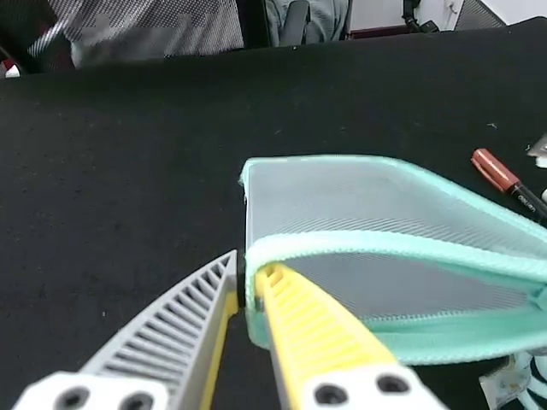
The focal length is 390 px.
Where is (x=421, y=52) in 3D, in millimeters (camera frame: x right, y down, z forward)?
(166, -156, 412)

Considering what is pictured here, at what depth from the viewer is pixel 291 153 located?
33.8 cm

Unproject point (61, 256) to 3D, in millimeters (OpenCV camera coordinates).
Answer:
(-151, 42, 291)

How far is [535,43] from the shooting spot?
40.8 cm

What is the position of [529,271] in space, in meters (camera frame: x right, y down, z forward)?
(0.091, 0.024, 0.134)

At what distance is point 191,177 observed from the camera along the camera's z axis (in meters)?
0.329

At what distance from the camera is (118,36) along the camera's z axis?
60.5 centimetres

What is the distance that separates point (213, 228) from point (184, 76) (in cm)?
20.5

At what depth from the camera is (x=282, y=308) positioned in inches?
4.31

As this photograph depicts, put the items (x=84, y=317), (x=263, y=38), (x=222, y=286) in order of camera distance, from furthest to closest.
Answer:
(x=263, y=38) → (x=84, y=317) → (x=222, y=286)

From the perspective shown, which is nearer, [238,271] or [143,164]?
[238,271]

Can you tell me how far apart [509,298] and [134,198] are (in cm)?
26.6

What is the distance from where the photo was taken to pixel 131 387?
7.3cm

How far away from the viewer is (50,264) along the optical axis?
28.7cm

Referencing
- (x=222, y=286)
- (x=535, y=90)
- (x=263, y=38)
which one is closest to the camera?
(x=222, y=286)

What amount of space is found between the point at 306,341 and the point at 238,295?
0.037 m

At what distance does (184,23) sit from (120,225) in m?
0.394

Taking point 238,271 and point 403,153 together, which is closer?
point 238,271

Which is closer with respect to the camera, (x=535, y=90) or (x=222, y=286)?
(x=222, y=286)

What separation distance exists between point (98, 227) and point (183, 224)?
68mm

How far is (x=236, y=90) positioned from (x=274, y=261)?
0.985ft

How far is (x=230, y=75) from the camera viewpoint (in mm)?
413

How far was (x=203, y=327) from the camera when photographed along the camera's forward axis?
3.89 inches
